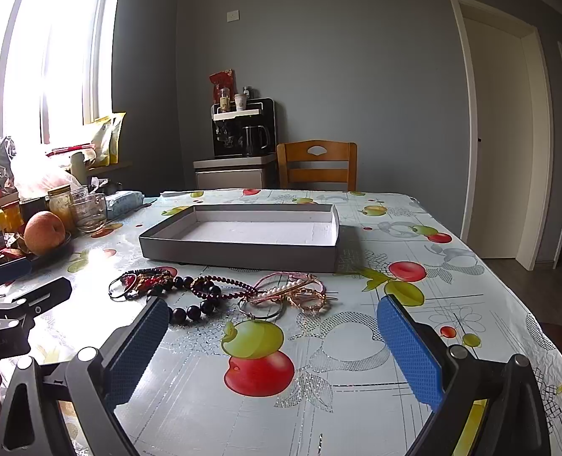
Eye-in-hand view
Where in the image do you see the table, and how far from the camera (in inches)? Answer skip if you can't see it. 463,255, 12.9 inches
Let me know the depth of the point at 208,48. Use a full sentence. Looking through the camera, the point at 208,48 is about 56.0 inches away.
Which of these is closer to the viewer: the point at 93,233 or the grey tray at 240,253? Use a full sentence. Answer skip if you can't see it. Of the two, the point at 93,233 and the grey tray at 240,253, the one nearest the camera is the grey tray at 240,253.
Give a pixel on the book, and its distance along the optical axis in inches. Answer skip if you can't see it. skip
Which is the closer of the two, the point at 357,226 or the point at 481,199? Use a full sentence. In the depth comparison of the point at 357,226 and the point at 481,199, the closer one is the point at 357,226.
